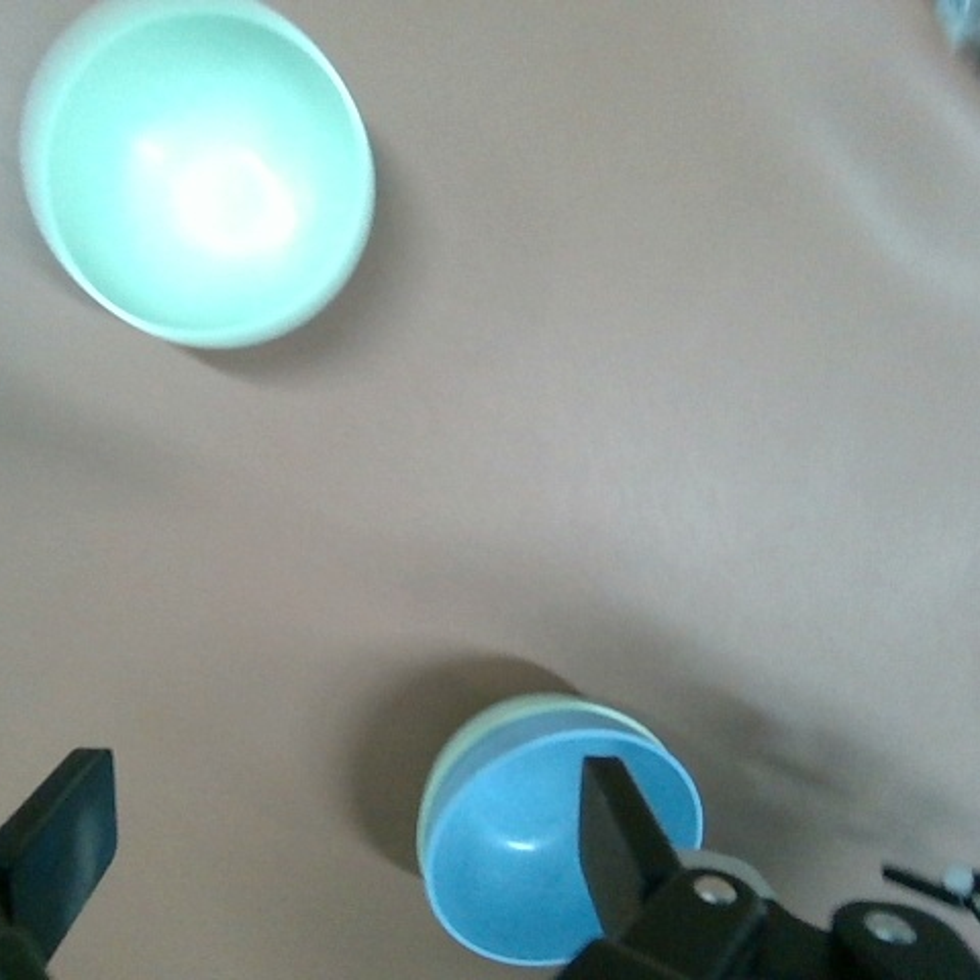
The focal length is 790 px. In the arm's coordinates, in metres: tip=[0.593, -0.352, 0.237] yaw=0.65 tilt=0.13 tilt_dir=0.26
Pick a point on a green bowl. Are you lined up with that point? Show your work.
Green bowl: at (199, 162)
Spot straight below the gripper: (323, 559)
Gap right in the image ~ -0.051 m
Gap up in the image ~ 0.188 m
Image right, in the arm's axes = (cos(yaw), sin(yaw)) = (cos(0.65), sin(0.65)) = (0.796, 0.605)
Image up, in the arm's axes = (-sin(yaw), cos(yaw)) = (-0.605, 0.796)
Move = gap right * image right + gap up * image up = -0.051 * (0.796, 0.605) + 0.188 * (-0.605, 0.796) = (-0.154, 0.119) m
New position = tip + move = (0.593, -0.352) + (-0.154, 0.119) = (0.439, -0.233) m
Length of the move = sqrt((-0.154)**2 + 0.119**2) = 0.195 m
Lined up (within 0.02 m)? 0.195 >= 0.02, so no
